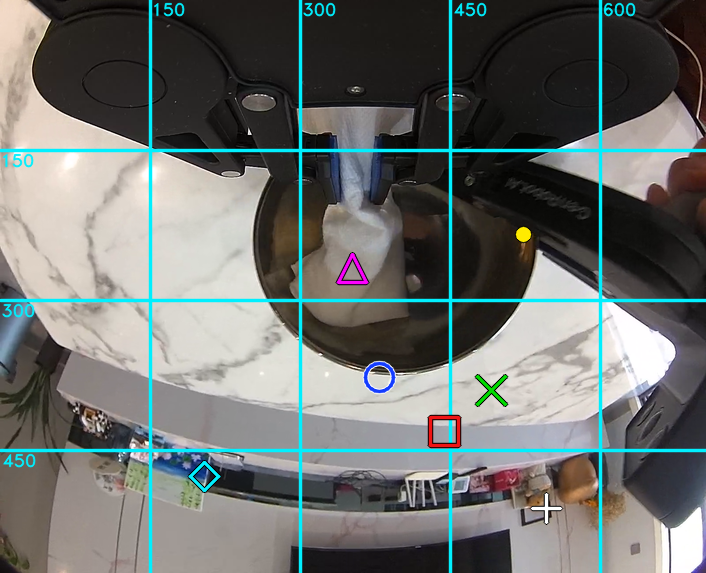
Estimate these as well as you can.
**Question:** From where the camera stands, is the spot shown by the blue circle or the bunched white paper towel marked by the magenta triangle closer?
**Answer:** the bunched white paper towel marked by the magenta triangle

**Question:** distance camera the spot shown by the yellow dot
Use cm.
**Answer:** about 12.6 centimetres

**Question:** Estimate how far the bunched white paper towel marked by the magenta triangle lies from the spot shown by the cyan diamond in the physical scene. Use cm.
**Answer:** about 155.5 centimetres

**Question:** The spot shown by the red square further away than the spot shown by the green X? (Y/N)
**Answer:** Y

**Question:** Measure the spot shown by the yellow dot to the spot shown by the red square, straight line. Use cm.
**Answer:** about 160.0 centimetres

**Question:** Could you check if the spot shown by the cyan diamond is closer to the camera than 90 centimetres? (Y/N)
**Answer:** N

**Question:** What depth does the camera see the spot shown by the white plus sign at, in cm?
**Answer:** about 150.6 centimetres

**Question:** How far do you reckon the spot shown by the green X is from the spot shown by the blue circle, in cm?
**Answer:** about 18.0 centimetres

